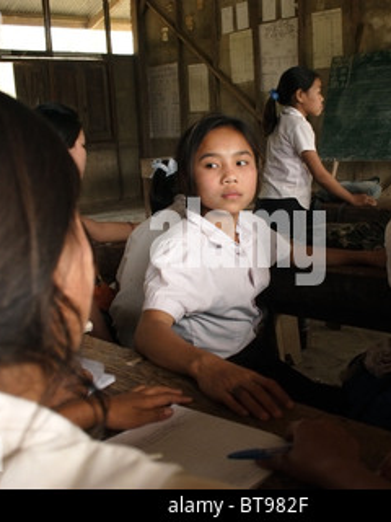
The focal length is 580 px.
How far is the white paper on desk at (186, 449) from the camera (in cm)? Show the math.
Endpoints: (121, 432), (268, 476)
Real size ≈ 24.1 cm
Apparent size = √((268 - 121)² + (476 - 432)²) = 153 px
Depth = focal length · real size / apparent size = 580 · 24.1 / 153 = 91.4 cm
